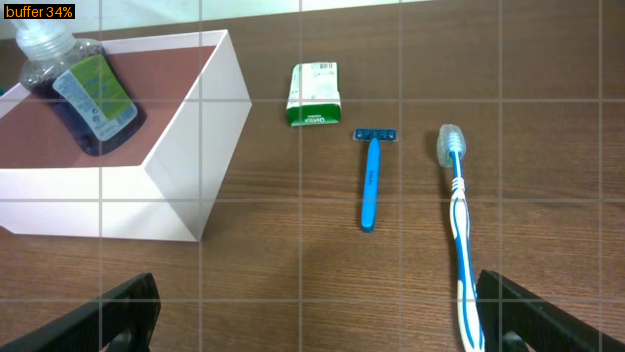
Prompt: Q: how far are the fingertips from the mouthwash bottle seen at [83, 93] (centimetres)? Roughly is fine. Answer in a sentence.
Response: The separation between the fingertips and the mouthwash bottle seen at [83, 93] measures 33 centimeters.

